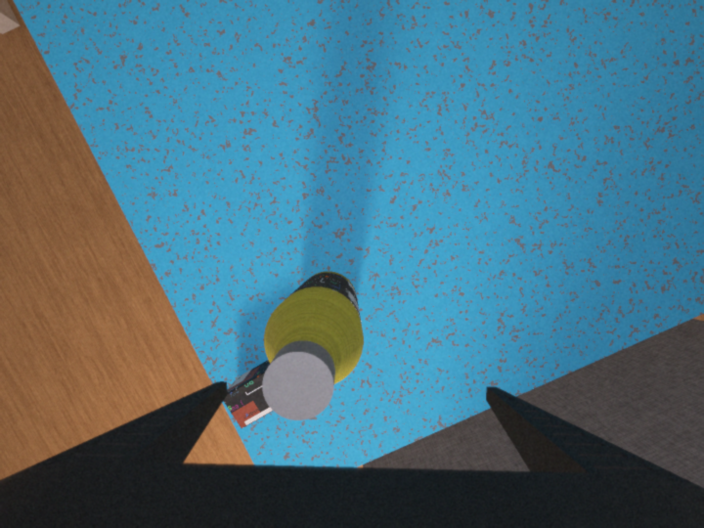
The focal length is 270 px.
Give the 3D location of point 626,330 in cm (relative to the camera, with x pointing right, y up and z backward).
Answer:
(30.3, -7.3, -29.6)

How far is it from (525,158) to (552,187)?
1.66 inches

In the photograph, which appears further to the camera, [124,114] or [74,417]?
[74,417]

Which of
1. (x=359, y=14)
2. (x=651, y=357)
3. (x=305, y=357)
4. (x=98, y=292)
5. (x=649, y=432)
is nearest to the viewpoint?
(x=305, y=357)

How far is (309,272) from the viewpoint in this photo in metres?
0.286

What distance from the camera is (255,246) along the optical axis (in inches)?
11.12

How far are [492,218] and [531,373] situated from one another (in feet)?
0.582

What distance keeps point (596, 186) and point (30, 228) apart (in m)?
1.743

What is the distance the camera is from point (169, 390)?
3.733ft

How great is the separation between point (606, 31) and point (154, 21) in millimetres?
453

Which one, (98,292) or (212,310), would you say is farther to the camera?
(98,292)

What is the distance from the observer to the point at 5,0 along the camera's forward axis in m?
1.003

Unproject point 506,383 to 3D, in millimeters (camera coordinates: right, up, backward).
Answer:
(173, -133, -299)

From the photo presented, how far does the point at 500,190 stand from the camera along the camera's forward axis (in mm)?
283

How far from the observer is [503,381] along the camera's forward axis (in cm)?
29.8

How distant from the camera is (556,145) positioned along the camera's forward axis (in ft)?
0.919

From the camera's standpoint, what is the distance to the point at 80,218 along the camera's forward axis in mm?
1079

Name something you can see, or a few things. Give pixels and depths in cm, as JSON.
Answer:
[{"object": "bottle", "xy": [307, 363], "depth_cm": 11.2}, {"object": "box", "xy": [247, 396], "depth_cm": 25.4}]
